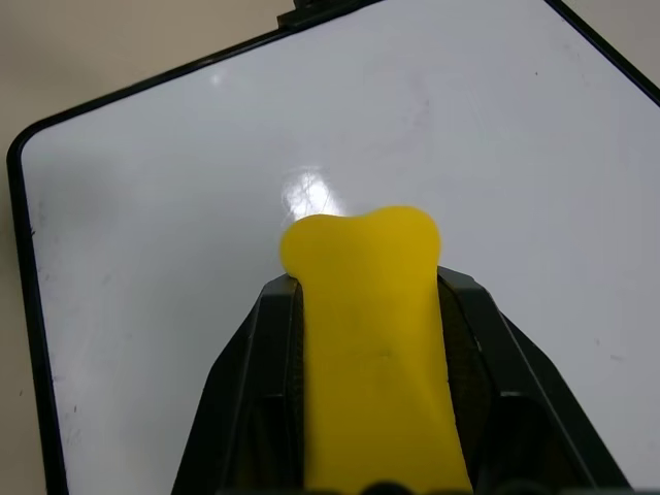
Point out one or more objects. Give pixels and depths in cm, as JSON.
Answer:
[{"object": "eraser", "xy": [371, 341], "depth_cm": 8.3}]

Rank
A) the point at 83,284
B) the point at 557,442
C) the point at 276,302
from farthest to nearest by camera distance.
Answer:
the point at 83,284
the point at 276,302
the point at 557,442

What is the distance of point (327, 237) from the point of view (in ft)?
0.31

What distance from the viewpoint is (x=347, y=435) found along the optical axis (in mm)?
75

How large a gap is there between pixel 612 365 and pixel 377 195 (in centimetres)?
7.9

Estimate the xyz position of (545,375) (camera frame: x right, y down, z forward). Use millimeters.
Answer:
(35, 20, 64)

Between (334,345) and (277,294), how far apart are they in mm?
16

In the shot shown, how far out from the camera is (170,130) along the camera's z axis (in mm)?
136

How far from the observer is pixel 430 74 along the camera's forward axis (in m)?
0.14

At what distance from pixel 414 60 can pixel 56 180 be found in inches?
5.03

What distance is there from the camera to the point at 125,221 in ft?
0.41

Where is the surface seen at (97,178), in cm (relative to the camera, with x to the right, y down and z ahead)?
(-7.3, -2.2, 12.9)

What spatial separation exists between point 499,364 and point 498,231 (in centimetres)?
6.6

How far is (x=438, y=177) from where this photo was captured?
129mm

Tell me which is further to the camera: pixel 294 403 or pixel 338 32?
pixel 338 32

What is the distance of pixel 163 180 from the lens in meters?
0.13

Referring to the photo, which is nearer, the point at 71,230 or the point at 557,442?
the point at 557,442

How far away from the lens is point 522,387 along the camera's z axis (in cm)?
6.2
